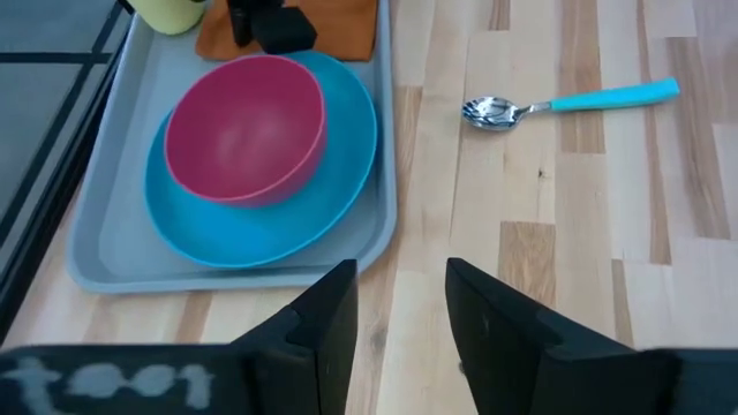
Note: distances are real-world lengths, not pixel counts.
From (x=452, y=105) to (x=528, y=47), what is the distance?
0.353 ft

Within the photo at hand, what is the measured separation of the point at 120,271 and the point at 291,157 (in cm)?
21.5

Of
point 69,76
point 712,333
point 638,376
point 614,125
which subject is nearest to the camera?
point 638,376

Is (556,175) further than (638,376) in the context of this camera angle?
Yes

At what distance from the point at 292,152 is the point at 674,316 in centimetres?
35.4

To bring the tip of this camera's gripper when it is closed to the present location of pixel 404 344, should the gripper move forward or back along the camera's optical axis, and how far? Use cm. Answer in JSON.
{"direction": "forward", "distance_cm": 20.5}

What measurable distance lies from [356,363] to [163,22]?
0.485 metres

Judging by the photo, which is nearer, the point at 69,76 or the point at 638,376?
the point at 638,376

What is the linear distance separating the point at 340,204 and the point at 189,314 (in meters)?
0.181

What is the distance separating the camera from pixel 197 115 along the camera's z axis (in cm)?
35.1

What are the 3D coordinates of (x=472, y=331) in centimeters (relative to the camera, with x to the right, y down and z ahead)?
(2.3, 2.8, 8.6)

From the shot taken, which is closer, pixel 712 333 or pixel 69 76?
pixel 712 333

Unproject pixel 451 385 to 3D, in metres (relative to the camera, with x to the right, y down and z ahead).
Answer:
(0.064, 0.139, 0.296)

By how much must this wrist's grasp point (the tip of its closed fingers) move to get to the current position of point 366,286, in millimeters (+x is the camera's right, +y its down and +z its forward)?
(-15, 49, 230)

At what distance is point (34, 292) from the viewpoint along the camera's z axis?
1.314 feet

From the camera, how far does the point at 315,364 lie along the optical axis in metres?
0.055

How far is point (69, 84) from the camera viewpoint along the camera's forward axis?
1.880 meters

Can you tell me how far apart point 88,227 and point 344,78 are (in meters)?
0.316

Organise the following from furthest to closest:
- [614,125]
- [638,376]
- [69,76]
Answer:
[69,76]
[614,125]
[638,376]

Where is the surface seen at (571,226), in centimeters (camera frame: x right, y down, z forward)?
(17.4, 1.3, 32.4)

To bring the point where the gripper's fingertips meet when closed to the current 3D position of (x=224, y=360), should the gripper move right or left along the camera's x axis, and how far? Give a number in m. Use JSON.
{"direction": "left", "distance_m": 0.024}

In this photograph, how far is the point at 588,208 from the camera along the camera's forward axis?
1.072 feet

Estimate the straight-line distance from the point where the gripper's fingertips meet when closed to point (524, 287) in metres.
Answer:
0.239

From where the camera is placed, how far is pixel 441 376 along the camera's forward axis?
0.300 m

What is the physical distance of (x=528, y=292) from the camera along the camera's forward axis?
311 mm

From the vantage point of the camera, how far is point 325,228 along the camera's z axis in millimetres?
330

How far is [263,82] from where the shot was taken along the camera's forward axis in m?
0.357
